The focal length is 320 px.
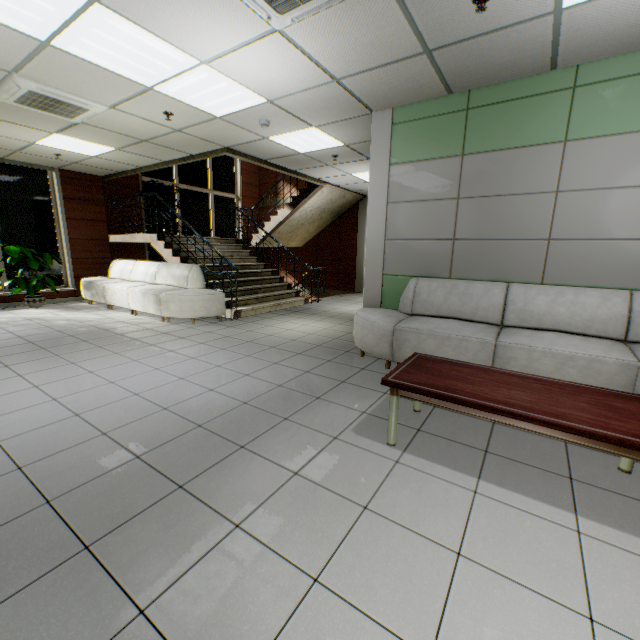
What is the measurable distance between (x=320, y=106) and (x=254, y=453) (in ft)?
14.0

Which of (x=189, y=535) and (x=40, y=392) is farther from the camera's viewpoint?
(x=40, y=392)

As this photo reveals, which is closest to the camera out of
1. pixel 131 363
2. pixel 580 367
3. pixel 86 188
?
pixel 580 367

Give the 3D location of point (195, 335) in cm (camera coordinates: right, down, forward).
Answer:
(-209, 26, 537)

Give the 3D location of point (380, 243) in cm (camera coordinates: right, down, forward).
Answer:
(87, -110, 462)

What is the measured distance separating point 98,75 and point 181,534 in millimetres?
4632

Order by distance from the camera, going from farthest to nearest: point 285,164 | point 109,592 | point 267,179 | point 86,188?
1. point 267,179
2. point 86,188
3. point 285,164
4. point 109,592

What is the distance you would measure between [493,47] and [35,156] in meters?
8.72

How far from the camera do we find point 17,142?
5965 millimetres

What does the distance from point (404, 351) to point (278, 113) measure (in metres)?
3.68

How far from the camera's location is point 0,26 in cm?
280

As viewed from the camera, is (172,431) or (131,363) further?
(131,363)

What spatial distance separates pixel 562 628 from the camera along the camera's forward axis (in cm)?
125

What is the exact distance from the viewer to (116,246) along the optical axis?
30.2 feet

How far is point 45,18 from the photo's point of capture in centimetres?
269

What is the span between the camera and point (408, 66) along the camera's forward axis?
327cm

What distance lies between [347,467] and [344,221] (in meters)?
10.4

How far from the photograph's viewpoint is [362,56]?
10.2 feet

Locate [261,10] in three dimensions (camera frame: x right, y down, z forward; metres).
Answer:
(-0.45, -2.40, 2.48)

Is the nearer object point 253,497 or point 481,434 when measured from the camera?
point 253,497

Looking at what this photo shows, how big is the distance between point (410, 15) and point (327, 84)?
129 cm

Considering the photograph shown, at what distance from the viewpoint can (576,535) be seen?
5.49 ft

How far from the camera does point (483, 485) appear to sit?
79.6 inches
